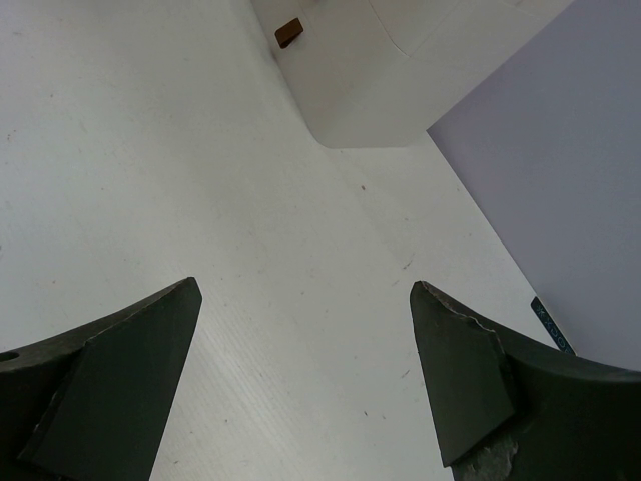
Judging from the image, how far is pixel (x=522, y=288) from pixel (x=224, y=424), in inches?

19.6

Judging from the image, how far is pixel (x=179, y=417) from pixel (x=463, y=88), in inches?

18.6

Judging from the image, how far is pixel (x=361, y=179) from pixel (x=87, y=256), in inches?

12.8

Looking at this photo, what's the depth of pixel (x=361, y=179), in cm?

50.6

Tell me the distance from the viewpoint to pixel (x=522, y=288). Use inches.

23.7

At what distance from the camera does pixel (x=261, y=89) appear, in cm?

47.9

